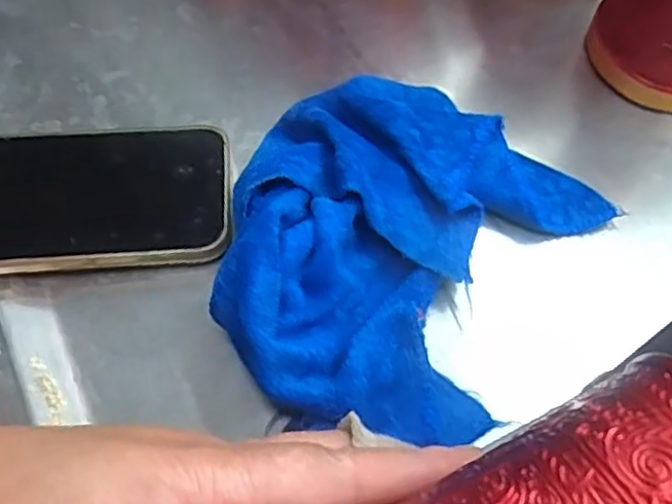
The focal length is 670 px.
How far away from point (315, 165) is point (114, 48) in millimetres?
162

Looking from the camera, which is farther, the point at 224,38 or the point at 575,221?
the point at 224,38

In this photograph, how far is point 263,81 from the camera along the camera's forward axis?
379 millimetres

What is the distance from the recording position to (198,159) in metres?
0.34

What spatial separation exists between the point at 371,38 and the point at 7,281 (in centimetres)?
23.6

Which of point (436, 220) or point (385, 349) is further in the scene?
point (436, 220)

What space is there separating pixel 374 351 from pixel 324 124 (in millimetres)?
110

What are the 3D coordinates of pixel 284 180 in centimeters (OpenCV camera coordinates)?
(-2.2, -3.1, 29.1)

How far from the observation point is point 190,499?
15.7 cm

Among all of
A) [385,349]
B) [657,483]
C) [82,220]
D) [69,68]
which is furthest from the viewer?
[69,68]

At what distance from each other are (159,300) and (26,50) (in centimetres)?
18.1

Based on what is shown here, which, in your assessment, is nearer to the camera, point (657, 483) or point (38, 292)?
point (657, 483)

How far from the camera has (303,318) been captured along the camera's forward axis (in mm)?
281

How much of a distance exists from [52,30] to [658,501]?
39.5 cm

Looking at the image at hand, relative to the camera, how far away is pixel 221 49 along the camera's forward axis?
0.39 m

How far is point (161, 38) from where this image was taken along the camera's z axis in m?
0.40

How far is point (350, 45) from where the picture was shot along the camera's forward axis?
391 mm

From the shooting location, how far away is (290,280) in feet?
0.93

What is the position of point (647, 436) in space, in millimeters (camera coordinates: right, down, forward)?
(67, 40, 145)

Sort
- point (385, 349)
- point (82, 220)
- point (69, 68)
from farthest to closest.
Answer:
point (69, 68) → point (82, 220) → point (385, 349)

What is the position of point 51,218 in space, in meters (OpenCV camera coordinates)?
(-0.130, -0.015, 0.308)

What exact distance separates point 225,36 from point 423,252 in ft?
0.63

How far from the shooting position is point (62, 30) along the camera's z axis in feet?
1.30
